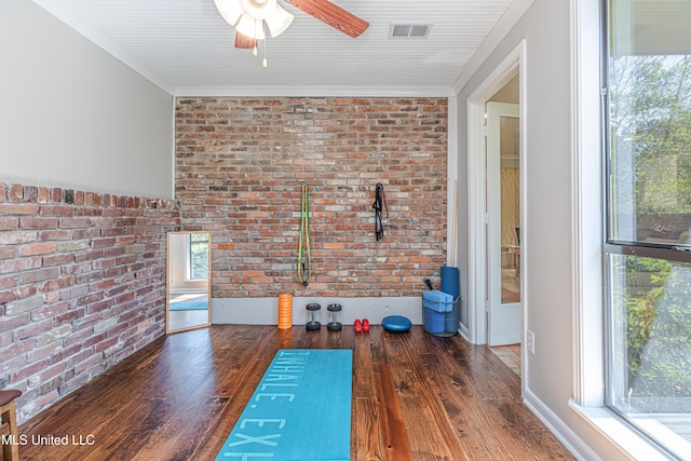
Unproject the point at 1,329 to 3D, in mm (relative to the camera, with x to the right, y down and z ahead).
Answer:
(-1914, 553, 1861)

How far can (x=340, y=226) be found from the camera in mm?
3820

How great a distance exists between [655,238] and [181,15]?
316cm

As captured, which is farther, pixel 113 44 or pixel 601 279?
pixel 113 44

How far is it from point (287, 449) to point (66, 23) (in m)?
3.15

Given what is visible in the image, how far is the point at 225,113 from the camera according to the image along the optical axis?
382 cm

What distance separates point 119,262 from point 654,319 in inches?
140

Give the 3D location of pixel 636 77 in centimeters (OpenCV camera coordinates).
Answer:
(130, -69, 150)

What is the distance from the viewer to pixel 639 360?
1509mm

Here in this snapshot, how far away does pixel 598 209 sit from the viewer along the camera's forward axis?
1.66 meters

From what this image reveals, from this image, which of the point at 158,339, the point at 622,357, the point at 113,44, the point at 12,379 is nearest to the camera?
the point at 622,357

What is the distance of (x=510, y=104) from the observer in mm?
3252

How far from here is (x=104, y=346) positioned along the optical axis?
265 centimetres

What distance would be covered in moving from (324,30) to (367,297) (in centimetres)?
266

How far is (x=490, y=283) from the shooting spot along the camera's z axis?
321 centimetres

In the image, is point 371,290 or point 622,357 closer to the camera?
point 622,357

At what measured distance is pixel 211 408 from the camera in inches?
82.5

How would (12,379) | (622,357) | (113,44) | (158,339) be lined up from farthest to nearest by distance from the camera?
1. (158,339)
2. (113,44)
3. (12,379)
4. (622,357)

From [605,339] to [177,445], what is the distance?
2.25 m

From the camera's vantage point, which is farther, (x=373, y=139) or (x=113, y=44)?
(x=373, y=139)

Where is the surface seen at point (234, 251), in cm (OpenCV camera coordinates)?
(-127, 23, 383)

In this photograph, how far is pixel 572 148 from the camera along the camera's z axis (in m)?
1.71

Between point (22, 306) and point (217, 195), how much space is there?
2.08 metres
